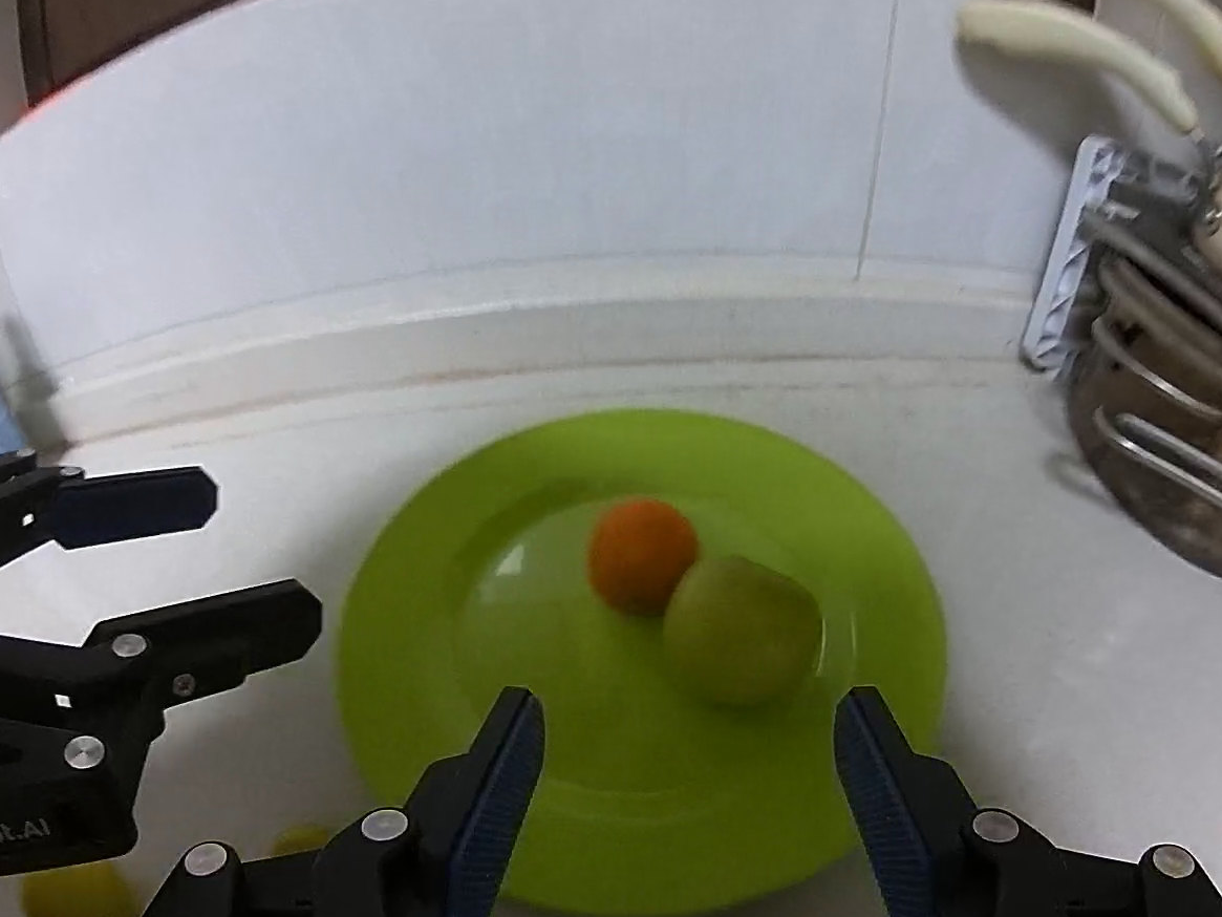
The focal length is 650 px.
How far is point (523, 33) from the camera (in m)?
0.24
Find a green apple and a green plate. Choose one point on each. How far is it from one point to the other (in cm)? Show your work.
Green apple: at (741, 630), depth ≈ 19.1 cm
Green plate: at (670, 805), depth ≈ 18.6 cm
Gap in the image plane ≈ 5.9 cm
Depth gap = 19.1 - 18.6 = 0.5 cm
Straight-line distance = √(gap in the image plane² + depth gap²) = √(5.9² + 0.5²) = 5.9 cm
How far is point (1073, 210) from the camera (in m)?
0.30
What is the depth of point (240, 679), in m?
0.10
